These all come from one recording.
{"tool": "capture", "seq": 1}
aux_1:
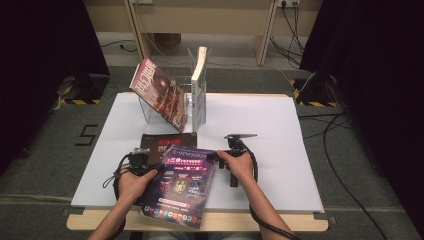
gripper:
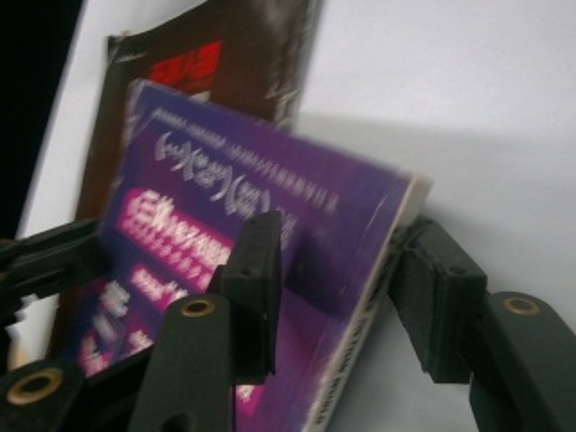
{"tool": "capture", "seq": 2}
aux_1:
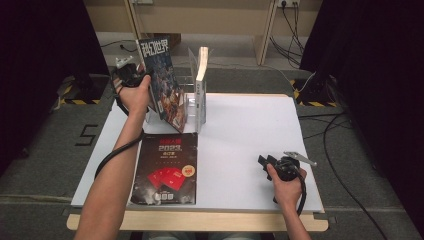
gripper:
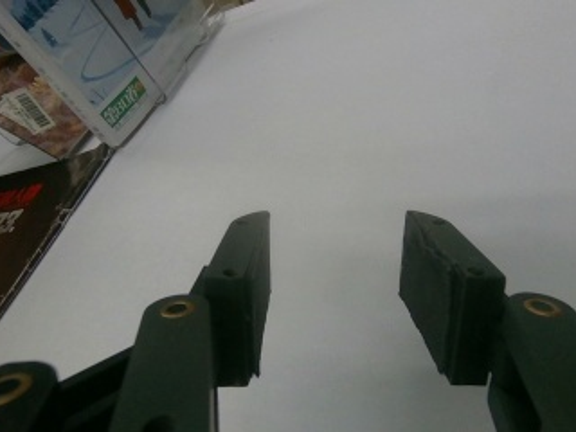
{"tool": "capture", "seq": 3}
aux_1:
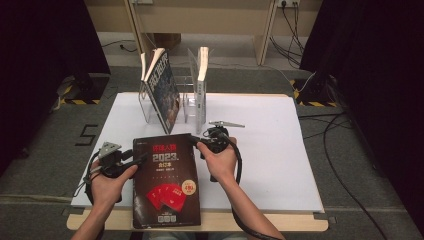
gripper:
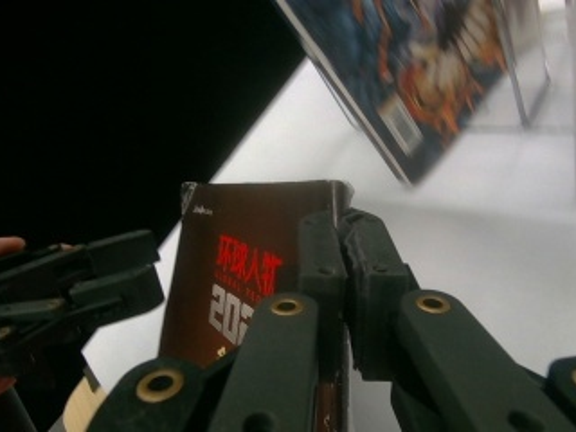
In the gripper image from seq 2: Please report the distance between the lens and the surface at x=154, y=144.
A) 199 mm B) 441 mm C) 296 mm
C
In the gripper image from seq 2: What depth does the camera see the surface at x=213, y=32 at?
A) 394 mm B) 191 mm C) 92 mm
A
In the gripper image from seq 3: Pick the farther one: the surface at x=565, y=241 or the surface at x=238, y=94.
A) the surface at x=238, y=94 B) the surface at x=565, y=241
A
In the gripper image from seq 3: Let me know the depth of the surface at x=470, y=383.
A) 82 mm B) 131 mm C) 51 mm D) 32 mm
C
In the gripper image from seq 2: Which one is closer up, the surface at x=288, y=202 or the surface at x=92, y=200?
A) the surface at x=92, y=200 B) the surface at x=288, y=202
B
